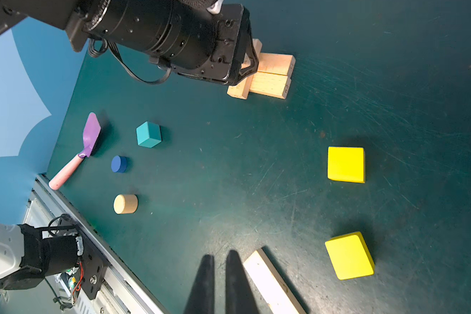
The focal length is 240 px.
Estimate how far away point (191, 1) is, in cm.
17.6
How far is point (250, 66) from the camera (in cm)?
27.3
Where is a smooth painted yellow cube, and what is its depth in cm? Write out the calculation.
Pixel: (348, 249)
Endpoints: (332, 263), (368, 250)
Span in pixels = sqrt((368 - 332)**2 + (263 - 250)**2) = 38 px
Real span ~ 3.2 cm
Depth = focal length * real span / span in pixels = 240 * 3.2 / 38 = 20.2 cm
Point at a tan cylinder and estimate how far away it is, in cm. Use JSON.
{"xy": [125, 200], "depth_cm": 40.7}
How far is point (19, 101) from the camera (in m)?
0.617
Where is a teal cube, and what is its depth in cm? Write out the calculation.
Pixel: (149, 136)
Endpoints: (147, 121), (150, 147)
Span in pixels = sqrt((150 - 147)**2 + (147 - 121)**2) = 26 px
Real span ~ 4.3 cm
Depth = focal length * real span / span in pixels = 240 * 4.3 / 26 = 39.7 cm
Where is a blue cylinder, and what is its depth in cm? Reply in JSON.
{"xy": [118, 165], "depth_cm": 45.8}
